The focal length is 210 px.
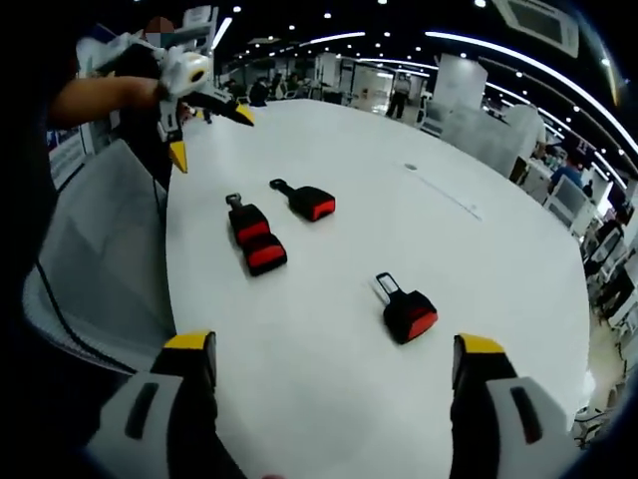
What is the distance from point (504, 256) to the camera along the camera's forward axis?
11.97 inches

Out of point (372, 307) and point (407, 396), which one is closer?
point (407, 396)

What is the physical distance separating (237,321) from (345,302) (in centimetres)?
12.3

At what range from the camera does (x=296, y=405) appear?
5.91 inches

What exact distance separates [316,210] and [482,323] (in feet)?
0.96

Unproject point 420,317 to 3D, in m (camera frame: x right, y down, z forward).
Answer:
(0.093, 0.072, 0.185)

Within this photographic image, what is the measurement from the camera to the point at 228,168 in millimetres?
466

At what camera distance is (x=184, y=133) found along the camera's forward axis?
826mm

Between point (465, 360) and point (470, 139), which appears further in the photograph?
point (470, 139)

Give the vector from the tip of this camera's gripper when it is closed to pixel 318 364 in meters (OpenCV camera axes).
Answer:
(-0.011, 0.054, 0.056)

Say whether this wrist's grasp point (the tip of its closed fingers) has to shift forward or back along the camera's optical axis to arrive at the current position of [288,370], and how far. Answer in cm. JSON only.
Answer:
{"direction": "forward", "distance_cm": 4.9}

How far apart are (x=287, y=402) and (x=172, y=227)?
0.33 m

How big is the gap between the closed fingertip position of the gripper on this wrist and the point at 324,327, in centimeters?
8.9

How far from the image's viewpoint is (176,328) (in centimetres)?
18.6

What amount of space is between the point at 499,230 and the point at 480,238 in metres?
0.10

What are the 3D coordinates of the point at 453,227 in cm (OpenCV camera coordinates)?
(24.4, -3.4, 35.2)

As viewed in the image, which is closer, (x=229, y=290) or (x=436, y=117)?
(x=229, y=290)

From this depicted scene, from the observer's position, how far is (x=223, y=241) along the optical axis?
0.946 feet

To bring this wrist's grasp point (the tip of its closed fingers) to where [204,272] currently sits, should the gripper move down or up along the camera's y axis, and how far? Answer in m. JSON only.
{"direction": "up", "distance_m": 0.025}

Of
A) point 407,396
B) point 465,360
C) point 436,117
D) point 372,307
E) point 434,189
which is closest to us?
point 465,360

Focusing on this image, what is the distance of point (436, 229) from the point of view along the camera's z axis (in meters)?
0.34

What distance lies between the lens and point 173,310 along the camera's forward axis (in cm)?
20.1

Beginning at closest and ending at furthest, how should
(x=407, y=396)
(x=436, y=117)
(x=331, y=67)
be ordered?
(x=407, y=396), (x=436, y=117), (x=331, y=67)

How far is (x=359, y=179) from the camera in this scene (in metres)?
0.45

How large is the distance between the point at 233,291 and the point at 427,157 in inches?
28.08

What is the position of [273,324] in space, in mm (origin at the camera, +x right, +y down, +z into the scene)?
(-55, 85, 208)

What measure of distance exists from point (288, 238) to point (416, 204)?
26.5cm
